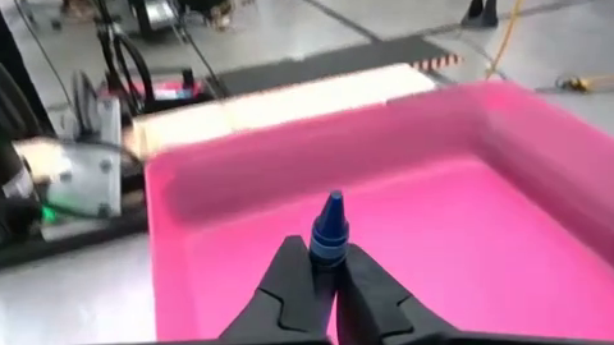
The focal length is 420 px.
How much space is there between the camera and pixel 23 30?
3.284m

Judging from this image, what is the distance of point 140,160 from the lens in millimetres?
342

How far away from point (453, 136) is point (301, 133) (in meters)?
0.130

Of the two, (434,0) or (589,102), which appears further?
(434,0)

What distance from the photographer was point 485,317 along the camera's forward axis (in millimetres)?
235

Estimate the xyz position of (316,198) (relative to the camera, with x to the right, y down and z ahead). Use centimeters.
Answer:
(0.7, 2.0, 31.4)

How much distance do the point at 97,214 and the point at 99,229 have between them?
11 mm

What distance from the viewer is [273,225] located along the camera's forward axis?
29.7 centimetres

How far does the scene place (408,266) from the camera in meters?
0.268

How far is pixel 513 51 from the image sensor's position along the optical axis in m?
2.813

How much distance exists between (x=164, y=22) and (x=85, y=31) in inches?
26.72

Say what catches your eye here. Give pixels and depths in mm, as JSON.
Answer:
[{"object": "blue crayon", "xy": [328, 231], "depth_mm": 88}, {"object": "pink tray", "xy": [448, 203], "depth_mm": 317}]

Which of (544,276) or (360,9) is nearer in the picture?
(544,276)

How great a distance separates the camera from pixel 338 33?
3085 millimetres

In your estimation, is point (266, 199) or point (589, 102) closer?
point (266, 199)

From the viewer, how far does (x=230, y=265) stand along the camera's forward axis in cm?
27.1

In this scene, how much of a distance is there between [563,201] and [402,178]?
11.2 centimetres

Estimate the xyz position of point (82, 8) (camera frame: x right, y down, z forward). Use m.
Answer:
(-1.911, -1.397, 3.472)
